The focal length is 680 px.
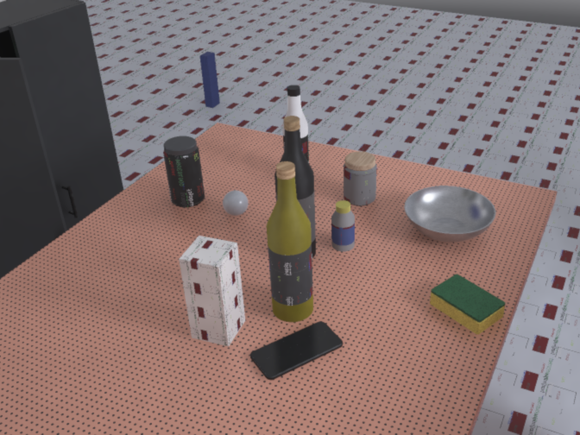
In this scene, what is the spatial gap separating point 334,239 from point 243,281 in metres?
0.21

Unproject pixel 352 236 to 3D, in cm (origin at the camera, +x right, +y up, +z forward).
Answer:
(12.9, -3.8, 140.1)

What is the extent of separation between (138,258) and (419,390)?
0.65m

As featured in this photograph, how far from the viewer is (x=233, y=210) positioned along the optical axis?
1.51 meters

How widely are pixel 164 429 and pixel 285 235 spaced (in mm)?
355

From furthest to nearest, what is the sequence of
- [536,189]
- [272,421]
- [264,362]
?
1. [536,189]
2. [264,362]
3. [272,421]

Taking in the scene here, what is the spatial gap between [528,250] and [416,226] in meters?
0.24

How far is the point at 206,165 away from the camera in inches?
68.93

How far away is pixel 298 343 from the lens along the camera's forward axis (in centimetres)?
117.7

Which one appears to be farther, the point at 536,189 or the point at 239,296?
the point at 536,189

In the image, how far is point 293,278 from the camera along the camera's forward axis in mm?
1182

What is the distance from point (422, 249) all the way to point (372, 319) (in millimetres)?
244

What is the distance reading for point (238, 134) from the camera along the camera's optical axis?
6.217ft

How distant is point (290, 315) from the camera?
122.8 centimetres

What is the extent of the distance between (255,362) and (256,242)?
358 mm

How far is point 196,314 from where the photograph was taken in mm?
1177

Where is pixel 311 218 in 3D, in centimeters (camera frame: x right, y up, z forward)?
(4.2, -0.3, 134.4)

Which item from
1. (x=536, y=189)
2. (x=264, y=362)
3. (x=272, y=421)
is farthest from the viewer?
(x=536, y=189)

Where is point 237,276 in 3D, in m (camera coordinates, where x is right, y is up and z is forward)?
(-0.089, -0.101, 1.178)

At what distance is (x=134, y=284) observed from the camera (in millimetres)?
1352

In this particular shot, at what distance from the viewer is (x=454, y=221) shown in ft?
4.86
